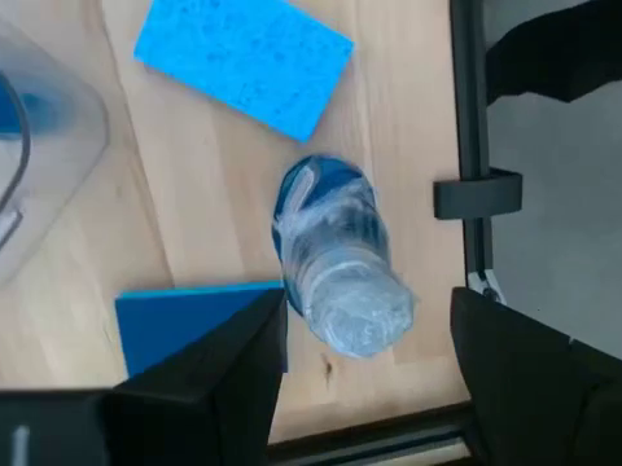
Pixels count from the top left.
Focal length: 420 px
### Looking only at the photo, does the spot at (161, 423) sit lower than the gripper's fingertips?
yes

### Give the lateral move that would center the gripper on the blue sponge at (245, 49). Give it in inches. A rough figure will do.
left: 2 inches

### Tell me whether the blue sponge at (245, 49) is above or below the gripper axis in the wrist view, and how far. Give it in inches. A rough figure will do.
up: 3 inches

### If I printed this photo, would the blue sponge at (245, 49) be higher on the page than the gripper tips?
yes

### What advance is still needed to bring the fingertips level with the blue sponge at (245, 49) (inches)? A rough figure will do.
6 inches

